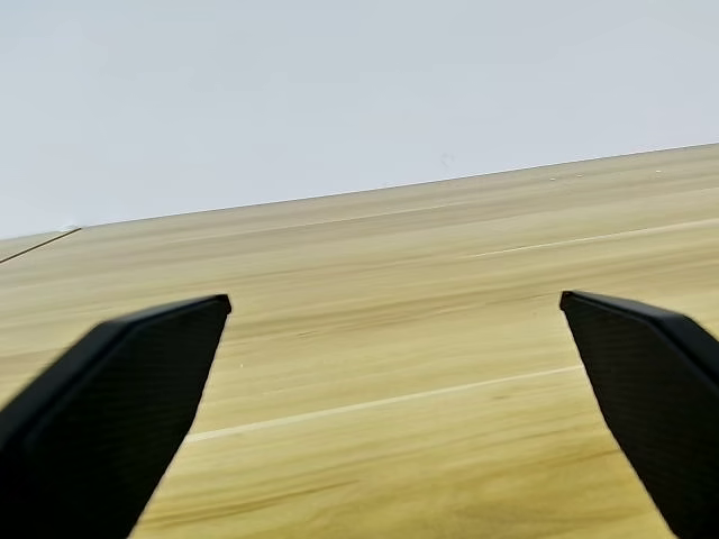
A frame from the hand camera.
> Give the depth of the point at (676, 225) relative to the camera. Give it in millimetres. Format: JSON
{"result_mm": 365}
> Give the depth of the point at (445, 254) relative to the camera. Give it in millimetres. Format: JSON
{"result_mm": 367}
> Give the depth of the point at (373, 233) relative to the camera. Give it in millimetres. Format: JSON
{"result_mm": 456}
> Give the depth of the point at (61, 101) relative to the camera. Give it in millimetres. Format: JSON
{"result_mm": 507}
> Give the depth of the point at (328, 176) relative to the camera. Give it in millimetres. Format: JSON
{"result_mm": 623}
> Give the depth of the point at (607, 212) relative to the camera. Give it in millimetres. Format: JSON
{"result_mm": 420}
